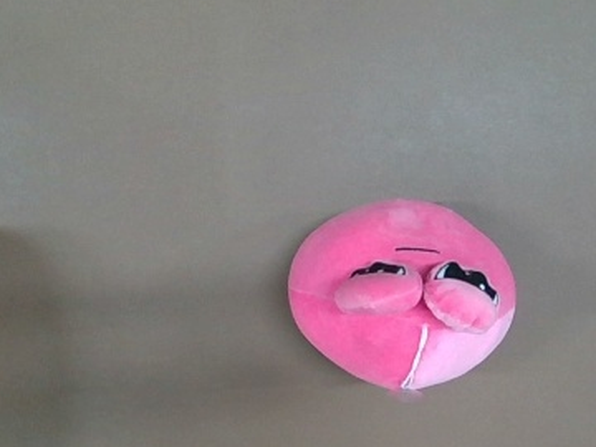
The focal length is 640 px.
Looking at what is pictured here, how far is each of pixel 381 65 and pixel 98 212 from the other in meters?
0.301

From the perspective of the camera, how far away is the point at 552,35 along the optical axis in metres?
0.584

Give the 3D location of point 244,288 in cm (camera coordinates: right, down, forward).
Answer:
(-5.2, 6.4, 62.2)

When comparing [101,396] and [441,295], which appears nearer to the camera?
[441,295]

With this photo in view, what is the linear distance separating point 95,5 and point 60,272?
0.824ft

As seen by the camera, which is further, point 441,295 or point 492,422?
point 492,422

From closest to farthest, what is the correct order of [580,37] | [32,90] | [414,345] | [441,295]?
1. [441,295]
2. [414,345]
3. [580,37]
4. [32,90]

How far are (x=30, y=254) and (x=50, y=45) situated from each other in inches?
7.76

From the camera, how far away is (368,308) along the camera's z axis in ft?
1.453

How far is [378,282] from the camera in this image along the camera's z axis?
1.445 feet

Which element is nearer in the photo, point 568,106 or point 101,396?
point 568,106

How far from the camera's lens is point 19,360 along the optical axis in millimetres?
647

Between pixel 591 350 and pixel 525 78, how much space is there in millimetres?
265

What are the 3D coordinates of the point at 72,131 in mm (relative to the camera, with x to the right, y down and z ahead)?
(-212, -85, 629)

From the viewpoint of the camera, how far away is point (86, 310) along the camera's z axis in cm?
63.8

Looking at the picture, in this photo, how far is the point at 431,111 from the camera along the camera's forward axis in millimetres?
597

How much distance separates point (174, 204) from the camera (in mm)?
624

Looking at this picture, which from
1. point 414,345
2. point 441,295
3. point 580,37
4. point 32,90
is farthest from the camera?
point 32,90

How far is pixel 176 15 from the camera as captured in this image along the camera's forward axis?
0.614m

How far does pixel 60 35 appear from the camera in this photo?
62.4cm

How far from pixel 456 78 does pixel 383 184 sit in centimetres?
11.6

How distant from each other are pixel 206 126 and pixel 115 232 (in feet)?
0.442

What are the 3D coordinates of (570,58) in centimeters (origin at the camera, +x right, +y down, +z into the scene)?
(24.7, -14.8, 58.3)
